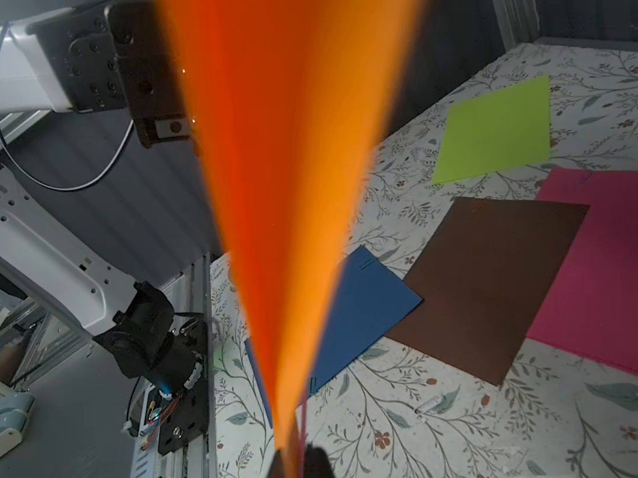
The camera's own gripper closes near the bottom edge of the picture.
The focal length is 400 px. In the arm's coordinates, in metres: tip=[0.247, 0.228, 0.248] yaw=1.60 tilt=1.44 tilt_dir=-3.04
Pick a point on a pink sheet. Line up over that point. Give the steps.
Pink sheet: at (621, 290)
Going straight down, the gripper lands at: (307, 471)
Error right in the image ≈ 0.169 m
Error up in the image ≈ 0.201 m
Image right, in the arm's axes = (cos(yaw), sin(yaw)) = (cos(1.60), sin(1.60)) = (-0.029, 1.000)
Image up, in the arm's axes = (-sin(yaw), cos(yaw)) = (-1.000, -0.029)
Move = error right · image right + error up · image up = 0.169 · (-0.029, 1.000) + 0.201 · (-1.000, -0.029) = (-0.206, 0.163) m
New position = tip + move = (0.247, 0.228) + (-0.206, 0.163) = (0.041, 0.391) m
Length of the move = √((-0.206)² + 0.163²) = 0.263 m
Lined up before the move (within 0.02 m)? 0.263 ≥ 0.02, so no
